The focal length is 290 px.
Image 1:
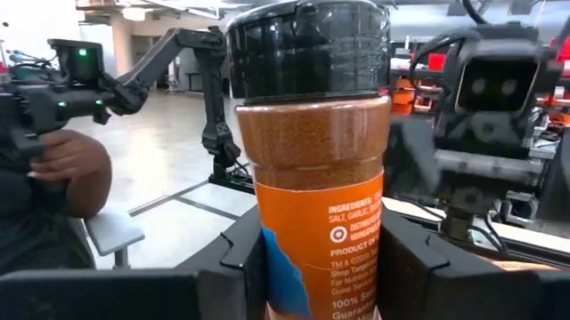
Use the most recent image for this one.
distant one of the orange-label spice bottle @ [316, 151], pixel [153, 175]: pixel [153, 175]
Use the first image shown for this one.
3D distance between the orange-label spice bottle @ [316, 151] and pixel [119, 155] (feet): 13.2
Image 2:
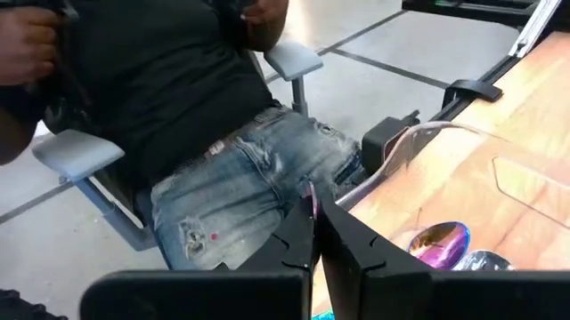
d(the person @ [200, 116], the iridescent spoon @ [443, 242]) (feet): 1.6
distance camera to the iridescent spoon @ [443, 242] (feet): 0.7
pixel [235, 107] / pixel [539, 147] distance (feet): 1.6
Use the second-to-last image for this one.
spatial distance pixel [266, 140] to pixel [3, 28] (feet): 19.0
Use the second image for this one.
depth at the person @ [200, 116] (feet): 1.9
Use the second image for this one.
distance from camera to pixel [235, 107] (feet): 2.0
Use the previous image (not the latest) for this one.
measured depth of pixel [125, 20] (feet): 17.5
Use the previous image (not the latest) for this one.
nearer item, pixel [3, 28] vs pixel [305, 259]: pixel [305, 259]
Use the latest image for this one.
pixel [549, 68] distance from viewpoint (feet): 1.3
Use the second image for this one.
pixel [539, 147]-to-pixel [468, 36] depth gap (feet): 6.5
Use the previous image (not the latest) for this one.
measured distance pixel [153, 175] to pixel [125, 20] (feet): 13.1
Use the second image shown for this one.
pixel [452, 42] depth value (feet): 7.3
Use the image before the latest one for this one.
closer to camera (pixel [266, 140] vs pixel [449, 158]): pixel [266, 140]
